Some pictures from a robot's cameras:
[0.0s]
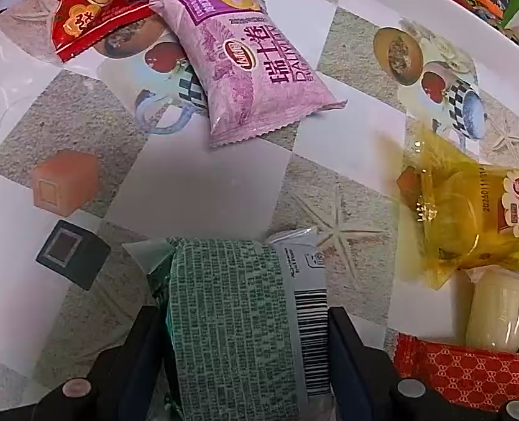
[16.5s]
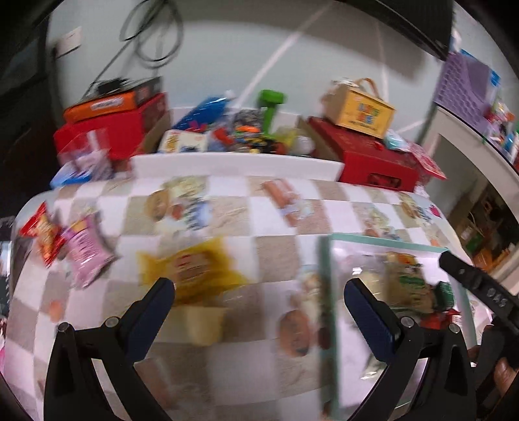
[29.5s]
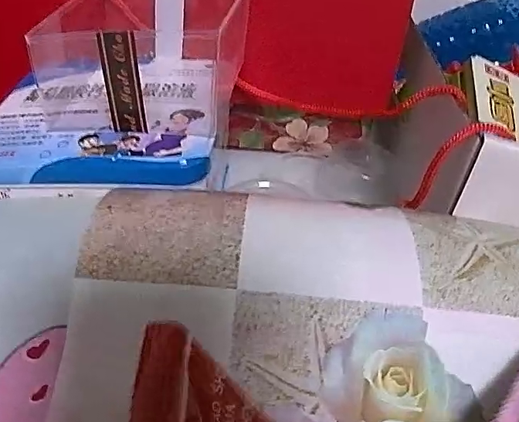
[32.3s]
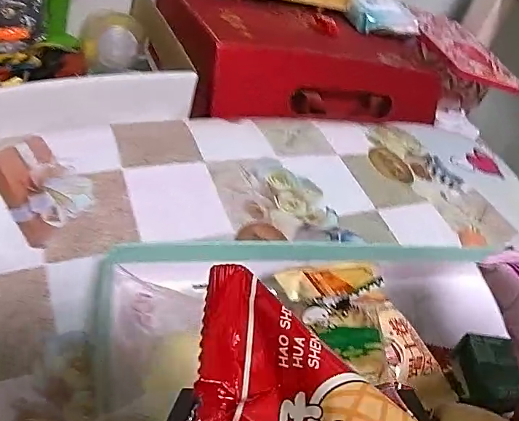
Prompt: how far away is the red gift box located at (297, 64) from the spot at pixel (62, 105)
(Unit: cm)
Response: 25 centimeters

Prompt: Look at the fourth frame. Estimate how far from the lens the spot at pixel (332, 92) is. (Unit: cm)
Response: 50 centimeters

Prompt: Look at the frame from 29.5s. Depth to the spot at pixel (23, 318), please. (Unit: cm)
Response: 16 centimeters

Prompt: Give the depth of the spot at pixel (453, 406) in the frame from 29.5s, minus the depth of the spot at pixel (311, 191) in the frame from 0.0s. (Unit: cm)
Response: -4 centimeters

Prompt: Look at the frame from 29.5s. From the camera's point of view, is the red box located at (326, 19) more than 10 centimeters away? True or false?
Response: True

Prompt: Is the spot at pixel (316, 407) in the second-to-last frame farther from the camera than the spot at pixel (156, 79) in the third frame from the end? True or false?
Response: False

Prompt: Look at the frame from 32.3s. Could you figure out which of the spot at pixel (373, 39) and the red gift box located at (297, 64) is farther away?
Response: The spot at pixel (373, 39)

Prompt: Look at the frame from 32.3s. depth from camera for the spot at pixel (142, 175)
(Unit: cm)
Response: 30 centimeters

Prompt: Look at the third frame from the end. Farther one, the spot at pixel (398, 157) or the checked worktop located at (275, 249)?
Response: The spot at pixel (398, 157)

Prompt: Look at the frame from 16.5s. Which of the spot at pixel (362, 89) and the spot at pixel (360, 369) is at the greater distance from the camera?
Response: The spot at pixel (362, 89)

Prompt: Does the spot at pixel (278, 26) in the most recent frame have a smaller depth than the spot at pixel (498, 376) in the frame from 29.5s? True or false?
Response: False

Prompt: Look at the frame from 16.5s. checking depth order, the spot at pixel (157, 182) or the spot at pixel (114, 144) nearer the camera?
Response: The spot at pixel (157, 182)

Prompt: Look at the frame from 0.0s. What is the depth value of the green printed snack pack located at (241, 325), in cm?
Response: 11 centimeters

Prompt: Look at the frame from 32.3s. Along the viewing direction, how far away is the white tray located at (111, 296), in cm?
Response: 21 centimeters

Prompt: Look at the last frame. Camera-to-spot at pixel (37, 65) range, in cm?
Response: 43 centimeters

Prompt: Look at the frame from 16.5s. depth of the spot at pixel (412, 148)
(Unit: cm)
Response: 53 centimeters

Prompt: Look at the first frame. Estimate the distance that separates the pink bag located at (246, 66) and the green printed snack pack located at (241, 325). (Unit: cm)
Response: 10 centimeters

